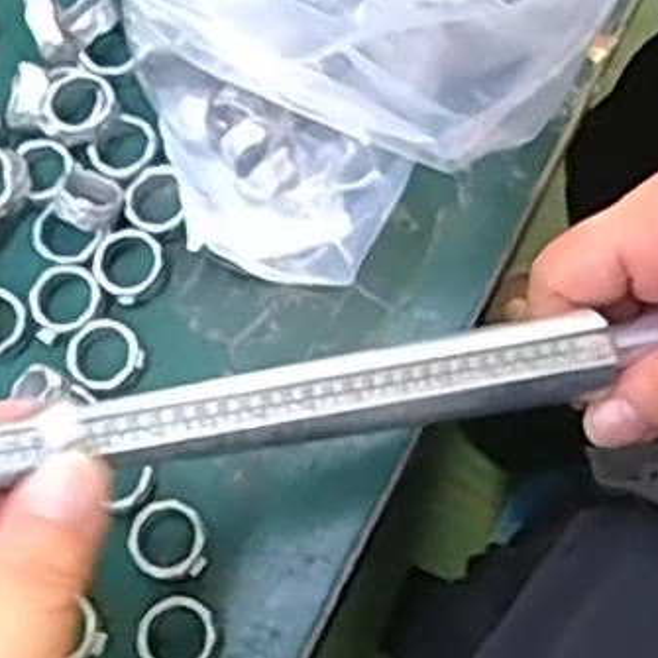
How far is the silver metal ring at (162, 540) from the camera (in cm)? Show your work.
Opposite edges: (168, 498), (167, 583)
Real span ≈ 2.3 cm
Span in the image = √((168 − 167)² + (583 − 498)²) = 85 px
Focal length ≈ 1210 px
Distance from the camera = focal length × real span ÷ span in the image = 1210 × 2.3 ÷ 85 = 32.7 cm
